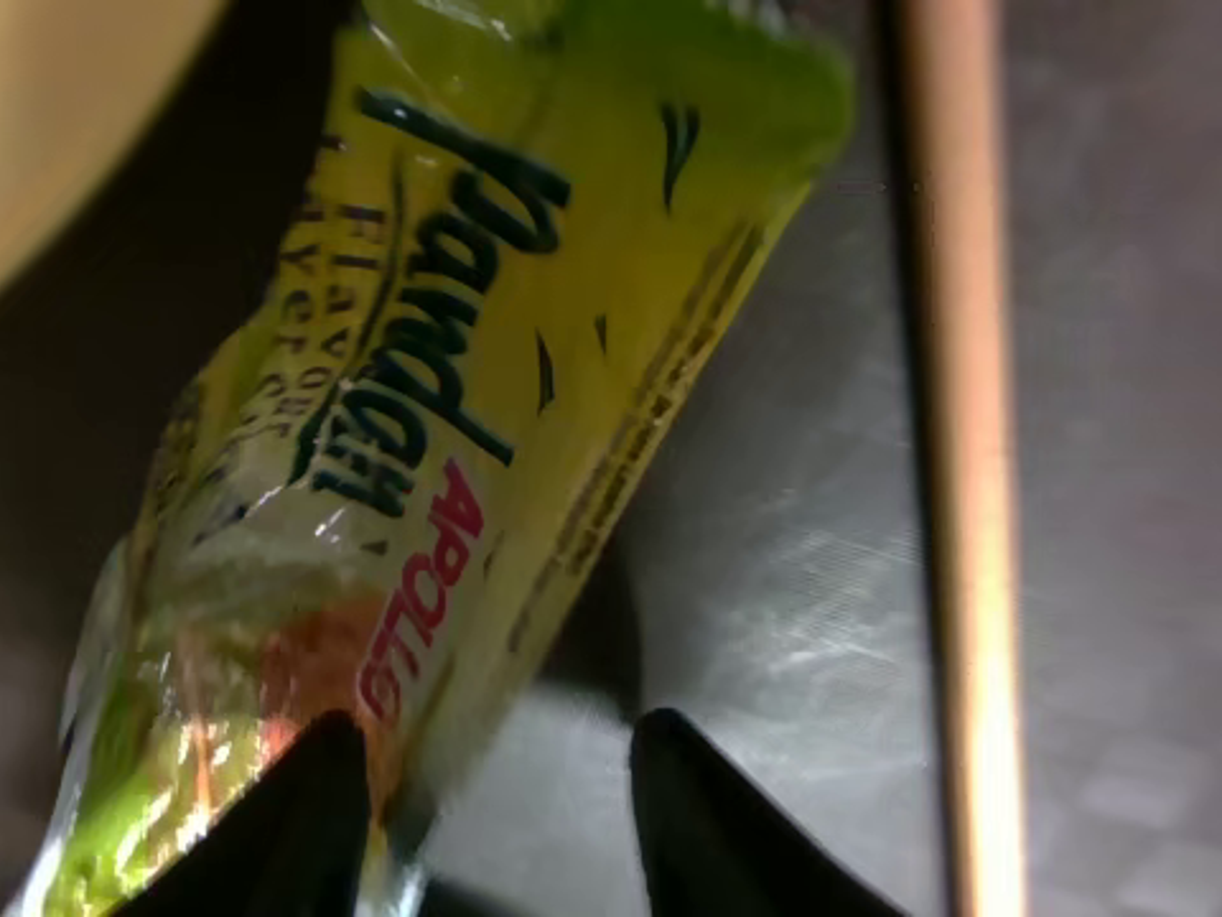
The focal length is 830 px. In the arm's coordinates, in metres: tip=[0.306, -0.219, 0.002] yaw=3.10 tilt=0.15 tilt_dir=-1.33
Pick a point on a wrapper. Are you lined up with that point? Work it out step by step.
Wrapper: at (576, 149)
Going straight down, the gripper lands at: (486, 695)
Gap right in the image: about 0.008 m
Gap up in the image: about 0.065 m
Image right, in the arm's axes = (cos(yaw), sin(yaw)) = (cos(3.10), sin(3.10)) = (-0.999, 0.042)
Image up, in the arm's axes = (-sin(yaw), cos(yaw)) = (-0.042, -0.999)
Move = gap right * image right + gap up * image up = 0.008 * (-0.999, 0.042) + 0.065 * (-0.042, -0.999) = (-0.011, -0.065) m
Target = tip + move = (0.306, -0.219) + (-0.011, -0.065) = (0.295, -0.284) m
Length of the move = sqrt((-0.011)^2 + (-0.065)^2) = 0.066 m
Lined up (within 0.02 m)? 0.066 >= 0.02, so no
